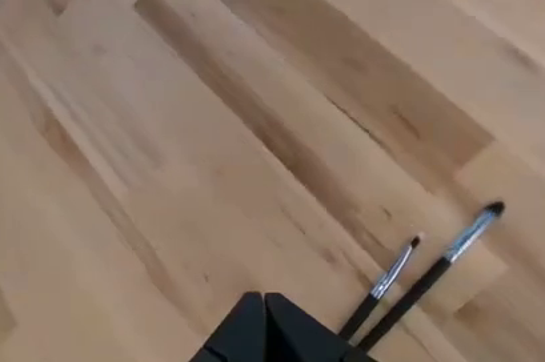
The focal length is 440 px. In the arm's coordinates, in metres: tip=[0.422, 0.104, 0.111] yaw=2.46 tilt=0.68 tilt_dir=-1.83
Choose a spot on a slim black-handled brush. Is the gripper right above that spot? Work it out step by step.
Slim black-handled brush: pixel (493, 209)
Where the gripper would land: (322, 328)
Error right in the picture: about 0.084 m
Error up in the picture: about 0.055 m
Picture right, in the arm's axes = (cos(yaw), sin(yaw)) = (cos(2.46), sin(2.46)) = (-0.777, 0.630)
Picture up, in the arm's axes = (-sin(yaw), cos(yaw)) = (-0.630, -0.777)
Move = error right * picture right + error up * picture up = 0.084 * (-0.777, 0.630) + 0.055 * (-0.630, -0.777) = (-0.100, 0.010) m
Goal = tip + move = (0.422, 0.104) + (-0.100, 0.010) = (0.322, 0.114) m
Length of the move = sqrt((-0.100)^2 + 0.010^2) = 0.100 m
Lined up (within 0.02 m)? 0.100 >= 0.02, so no
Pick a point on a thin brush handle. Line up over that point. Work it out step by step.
Thin brush handle: pixel (437, 269)
Where the gripper would land: (322, 328)
Error right in the picture: about 0.055 m
Error up in the picture: about 0.027 m
Picture right, in the arm's axes = (cos(yaw), sin(yaw)) = (cos(2.46), sin(2.46)) = (-0.777, 0.630)
Picture up, in the arm's axes = (-sin(yaw), cos(yaw)) = (-0.630, -0.777)
Move = error right * picture right + error up * picture up = 0.055 * (-0.777, 0.630) + 0.027 * (-0.630, -0.777) = (-0.060, 0.014) m
Goal = tip + move = (0.422, 0.104) + (-0.060, 0.014) = (0.362, 0.118) m
Length of the move = sqrt((-0.060)^2 + 0.014^2) = 0.062 m
Lined up already (within 0.02 m)? 0.062 >= 0.02, so no
